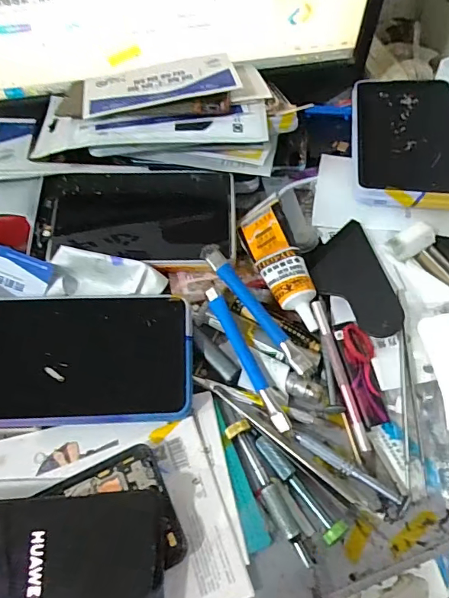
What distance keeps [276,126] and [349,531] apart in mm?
332

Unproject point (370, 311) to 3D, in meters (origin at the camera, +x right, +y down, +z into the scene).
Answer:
(0.117, 0.010, 0.361)

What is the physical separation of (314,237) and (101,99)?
9.22 inches

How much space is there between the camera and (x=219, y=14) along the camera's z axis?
0.415 metres

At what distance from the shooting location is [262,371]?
1.150ft

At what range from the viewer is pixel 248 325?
366mm

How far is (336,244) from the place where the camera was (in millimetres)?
398

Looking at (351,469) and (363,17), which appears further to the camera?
(363,17)

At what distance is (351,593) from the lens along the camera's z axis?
0.284 metres

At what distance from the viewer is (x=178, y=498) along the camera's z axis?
30.7cm

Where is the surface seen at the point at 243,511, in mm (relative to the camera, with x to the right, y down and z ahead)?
(13, 145, 307)

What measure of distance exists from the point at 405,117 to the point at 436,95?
43mm

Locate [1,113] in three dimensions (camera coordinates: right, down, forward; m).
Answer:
(-0.233, -0.194, 0.470)

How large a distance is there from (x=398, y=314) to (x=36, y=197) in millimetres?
338

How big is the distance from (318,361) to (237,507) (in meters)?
0.122

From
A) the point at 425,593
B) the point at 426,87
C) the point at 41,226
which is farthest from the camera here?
the point at 426,87

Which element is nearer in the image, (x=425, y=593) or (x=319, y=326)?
(x=425, y=593)

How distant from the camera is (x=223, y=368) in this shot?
0.355m

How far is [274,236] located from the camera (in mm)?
390

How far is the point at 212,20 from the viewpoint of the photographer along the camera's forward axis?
418 mm

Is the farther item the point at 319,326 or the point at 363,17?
the point at 363,17

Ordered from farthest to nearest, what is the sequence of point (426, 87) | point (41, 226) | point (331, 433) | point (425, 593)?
point (426, 87) > point (41, 226) > point (331, 433) > point (425, 593)

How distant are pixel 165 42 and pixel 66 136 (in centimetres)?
13.4
